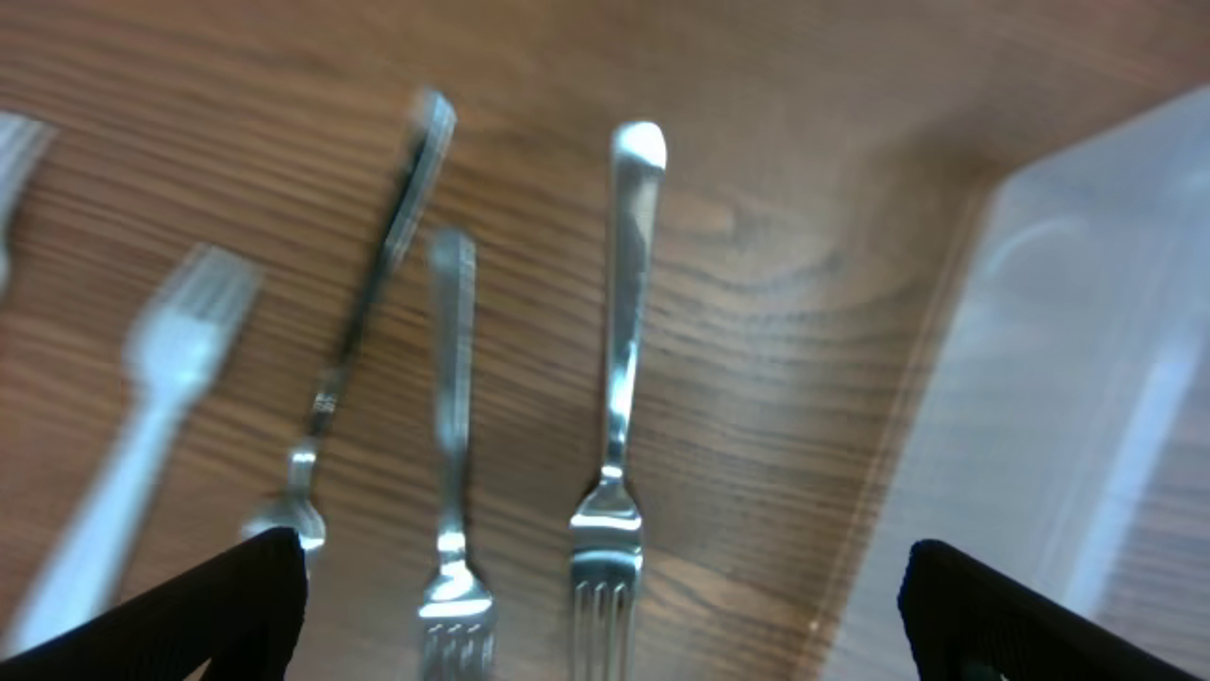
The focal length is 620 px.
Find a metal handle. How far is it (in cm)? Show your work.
Location: (639, 157)
Edge pixels: (620, 480), (640, 123)
Span in the image = sqrt((640 - 620)^2 + (480 - 123)^2) = 358 px
Real span ≈ 12.5 cm
Distance = focal length * real span / span in the image = 620 * 12.5 / 358 = 21.6 cm
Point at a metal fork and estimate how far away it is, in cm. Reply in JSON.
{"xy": [460, 604], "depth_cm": 21.8}
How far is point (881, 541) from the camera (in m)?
0.220
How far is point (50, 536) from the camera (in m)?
0.215
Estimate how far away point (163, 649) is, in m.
0.066
